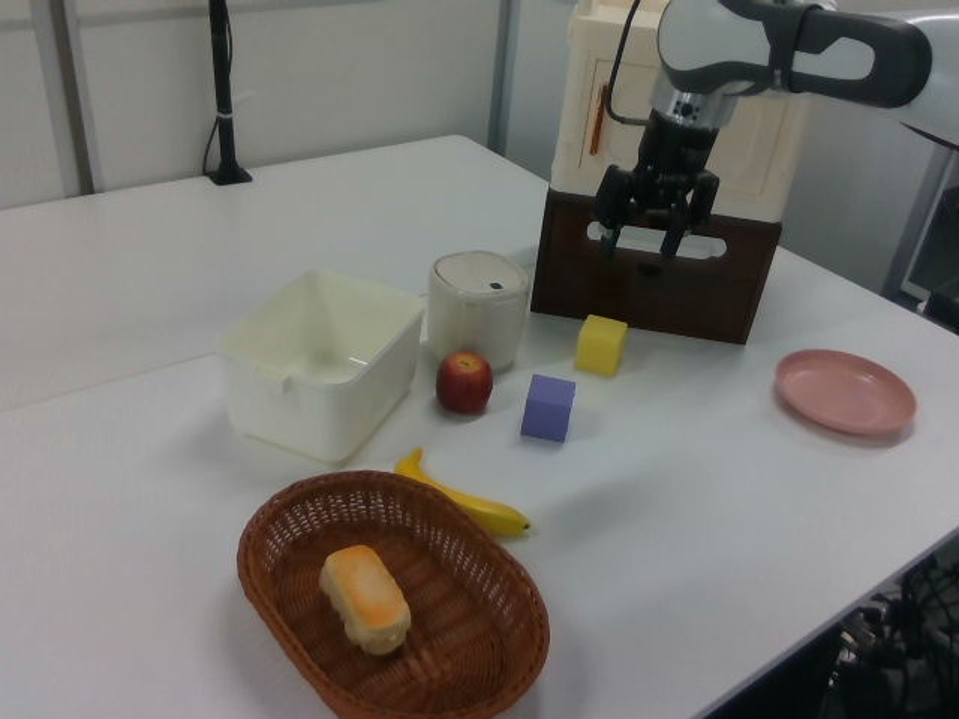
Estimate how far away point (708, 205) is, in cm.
103.6
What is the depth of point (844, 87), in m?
0.685
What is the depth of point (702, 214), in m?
1.041
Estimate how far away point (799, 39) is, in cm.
70.3
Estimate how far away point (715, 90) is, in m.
0.811
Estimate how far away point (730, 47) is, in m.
0.750
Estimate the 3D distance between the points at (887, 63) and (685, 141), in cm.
29.7
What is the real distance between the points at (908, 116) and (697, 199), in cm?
37.5
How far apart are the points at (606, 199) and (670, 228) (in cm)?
12.0
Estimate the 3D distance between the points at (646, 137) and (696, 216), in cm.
12.8
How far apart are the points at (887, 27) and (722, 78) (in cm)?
14.6
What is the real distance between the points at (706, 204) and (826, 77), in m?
0.344
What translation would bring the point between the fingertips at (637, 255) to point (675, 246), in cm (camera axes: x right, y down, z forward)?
4.4, -1.1, 0.4
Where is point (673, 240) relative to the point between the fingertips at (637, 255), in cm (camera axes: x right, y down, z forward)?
4.3, -1.8, 0.6
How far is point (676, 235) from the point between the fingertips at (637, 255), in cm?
5.0
